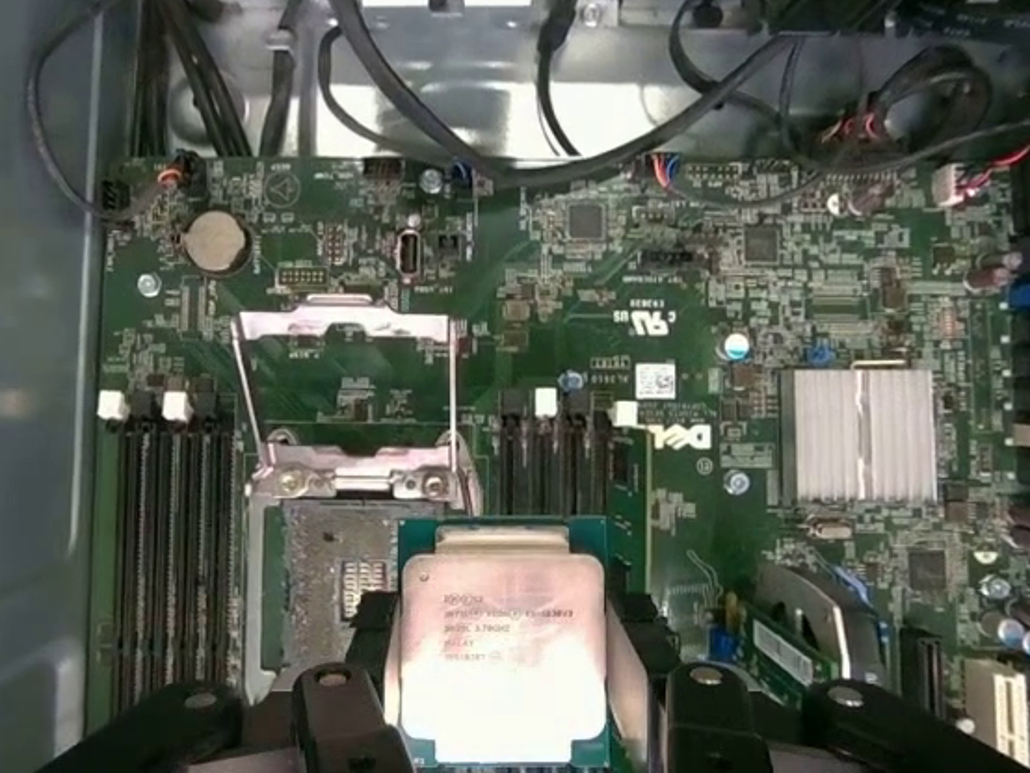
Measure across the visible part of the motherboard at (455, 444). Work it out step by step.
Physical span: about 29.6 cm
Opposite edges: (99, 429), (1014, 469)
Apparent span = sqrt((1014 - 99)^2 + (469 - 429)^2) = 916 px
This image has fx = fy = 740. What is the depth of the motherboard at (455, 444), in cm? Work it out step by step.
Distance from the camera = focal length * physical span / apparent span = 740 * 29.6 / 916 = 23.9 cm
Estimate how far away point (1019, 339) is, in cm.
23.7
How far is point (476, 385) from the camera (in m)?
0.24
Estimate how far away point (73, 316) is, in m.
0.24
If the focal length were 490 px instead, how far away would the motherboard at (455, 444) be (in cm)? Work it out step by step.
Distance from the camera = focal length * physical span / apparent span = 490 * 29.6 / 916 = 15.8 cm
